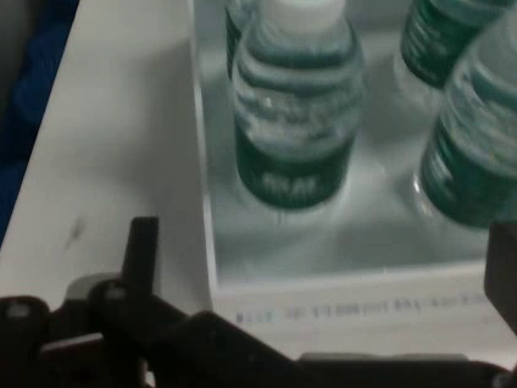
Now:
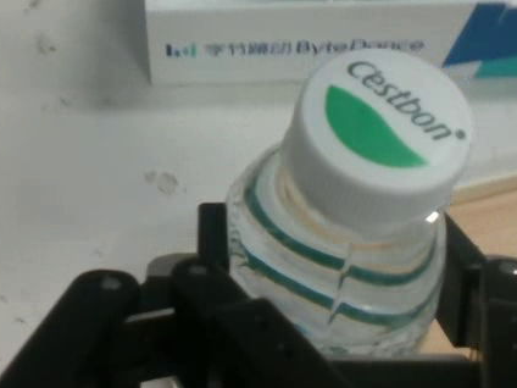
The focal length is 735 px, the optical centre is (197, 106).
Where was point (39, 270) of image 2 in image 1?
out of view
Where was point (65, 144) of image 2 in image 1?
out of view
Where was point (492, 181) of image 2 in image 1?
out of view
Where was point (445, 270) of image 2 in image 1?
out of view
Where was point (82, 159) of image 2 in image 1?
out of view
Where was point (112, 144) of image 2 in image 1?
out of view
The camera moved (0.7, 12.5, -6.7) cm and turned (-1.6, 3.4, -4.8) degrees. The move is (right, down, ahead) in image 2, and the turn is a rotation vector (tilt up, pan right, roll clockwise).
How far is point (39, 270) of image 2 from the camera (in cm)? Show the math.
Same point in image 1: out of view, so can't triangulate
Depth: about 40.6 cm
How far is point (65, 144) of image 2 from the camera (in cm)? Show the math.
Same point in image 1: out of view, so can't triangulate
Depth: about 44.5 cm
